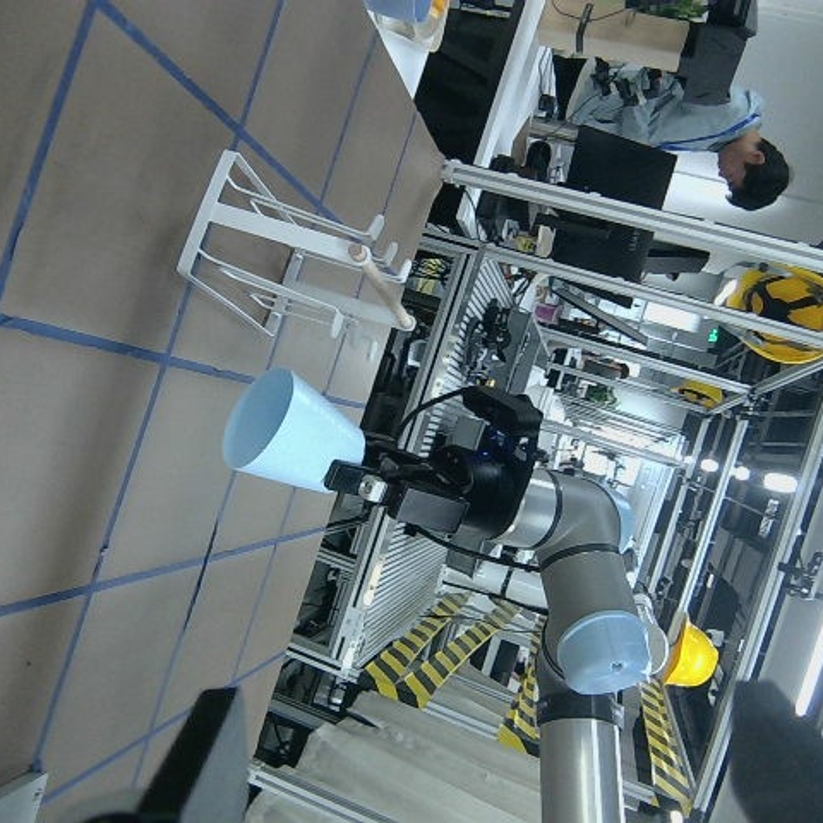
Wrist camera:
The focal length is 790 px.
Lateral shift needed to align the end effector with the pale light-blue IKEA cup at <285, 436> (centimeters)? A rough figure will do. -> Roughly 11cm to the left for the pale light-blue IKEA cup at <285, 436>.
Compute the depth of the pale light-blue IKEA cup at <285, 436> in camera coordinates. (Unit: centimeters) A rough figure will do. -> Its depth is about 55cm.
